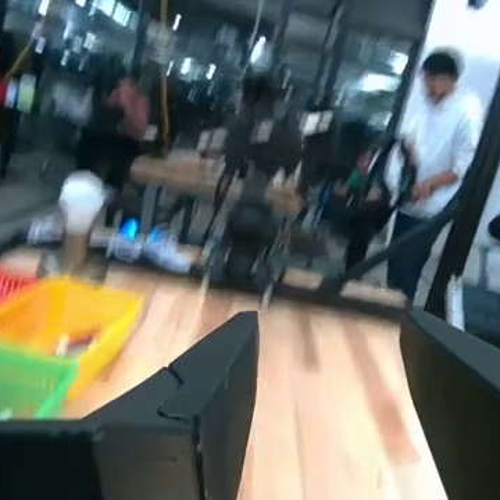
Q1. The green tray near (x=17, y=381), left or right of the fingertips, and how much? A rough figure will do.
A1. 24 centimeters to the left

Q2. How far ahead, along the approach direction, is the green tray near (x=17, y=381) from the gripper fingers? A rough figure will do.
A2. about 21 centimeters

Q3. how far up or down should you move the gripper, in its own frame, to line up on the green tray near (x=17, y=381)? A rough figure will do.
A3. 17 centimeters down

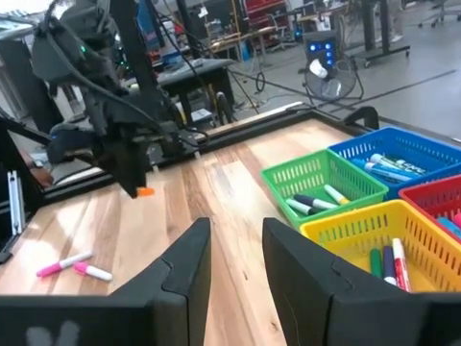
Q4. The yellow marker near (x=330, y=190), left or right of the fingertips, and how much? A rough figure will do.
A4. 17 centimeters to the right

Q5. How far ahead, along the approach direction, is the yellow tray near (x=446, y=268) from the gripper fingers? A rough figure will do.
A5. about 13 centimeters

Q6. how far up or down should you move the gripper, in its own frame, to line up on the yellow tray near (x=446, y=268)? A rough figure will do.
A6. 12 centimeters down

